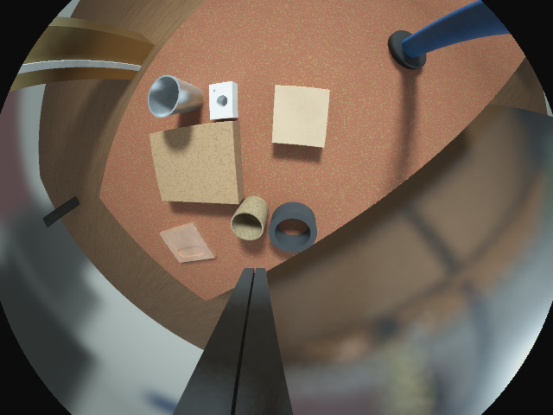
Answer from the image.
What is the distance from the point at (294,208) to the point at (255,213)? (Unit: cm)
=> 8.1
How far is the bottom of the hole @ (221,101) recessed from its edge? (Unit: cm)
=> 2.9
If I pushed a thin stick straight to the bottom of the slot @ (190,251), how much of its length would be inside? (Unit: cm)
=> 0.5
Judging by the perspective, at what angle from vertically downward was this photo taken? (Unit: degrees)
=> 28
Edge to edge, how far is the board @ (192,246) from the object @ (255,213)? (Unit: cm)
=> 14.3
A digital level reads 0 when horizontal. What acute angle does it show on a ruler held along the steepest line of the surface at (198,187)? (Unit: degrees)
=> 0
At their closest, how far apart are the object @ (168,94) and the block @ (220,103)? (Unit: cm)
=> 2.6
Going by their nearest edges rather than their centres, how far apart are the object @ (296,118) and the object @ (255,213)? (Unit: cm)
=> 12.6
